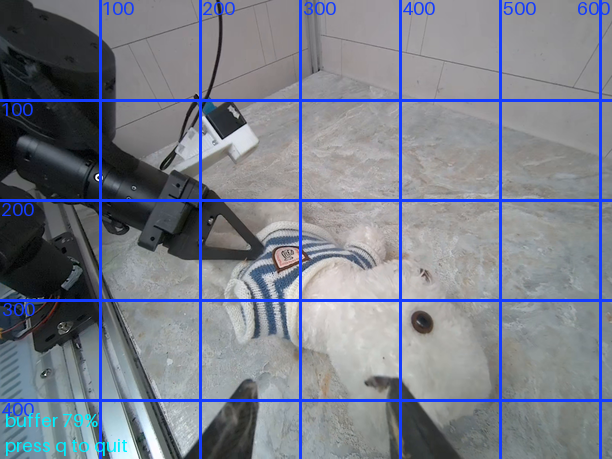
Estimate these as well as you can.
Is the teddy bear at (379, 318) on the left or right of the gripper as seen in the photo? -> Right.
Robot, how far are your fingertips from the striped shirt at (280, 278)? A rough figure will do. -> 15 cm.
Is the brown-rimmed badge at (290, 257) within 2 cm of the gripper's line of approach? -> No.
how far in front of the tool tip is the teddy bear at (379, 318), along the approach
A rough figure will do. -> 9 cm.
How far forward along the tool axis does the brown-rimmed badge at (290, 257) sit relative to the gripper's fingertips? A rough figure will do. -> 16 cm.
